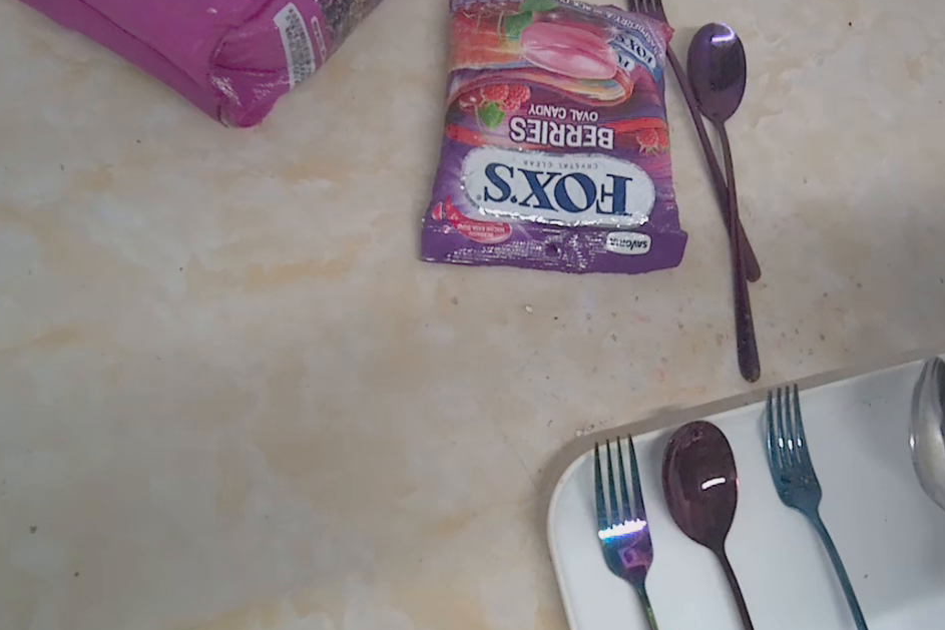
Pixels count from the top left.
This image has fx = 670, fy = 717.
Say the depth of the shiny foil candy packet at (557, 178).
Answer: About 32.4 cm.
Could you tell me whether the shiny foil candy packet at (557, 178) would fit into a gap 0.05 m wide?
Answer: No.
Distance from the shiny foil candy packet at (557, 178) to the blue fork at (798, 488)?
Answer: About 18.1 cm.
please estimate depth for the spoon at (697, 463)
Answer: About 30.0 cm.
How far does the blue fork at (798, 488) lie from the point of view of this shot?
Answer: About 32.5 cm.
